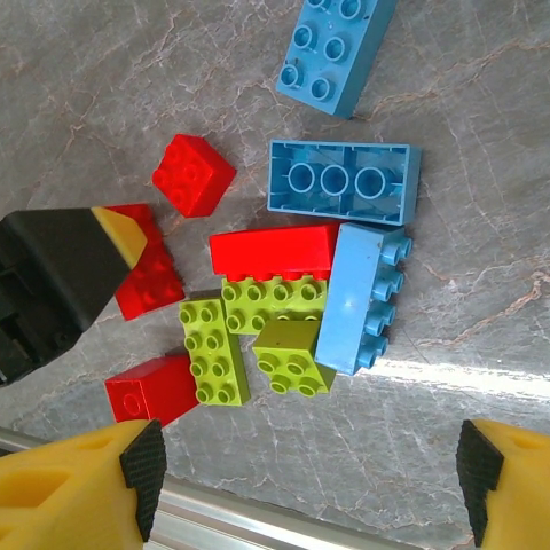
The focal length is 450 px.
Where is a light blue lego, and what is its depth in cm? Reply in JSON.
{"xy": [366, 280], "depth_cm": 18.2}
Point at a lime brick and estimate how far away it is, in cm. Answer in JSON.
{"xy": [218, 367], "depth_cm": 25.7}
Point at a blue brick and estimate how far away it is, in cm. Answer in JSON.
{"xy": [338, 33], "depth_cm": 18.2}
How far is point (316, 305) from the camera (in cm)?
21.9
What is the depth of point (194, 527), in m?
0.309
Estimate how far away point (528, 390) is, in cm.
19.0
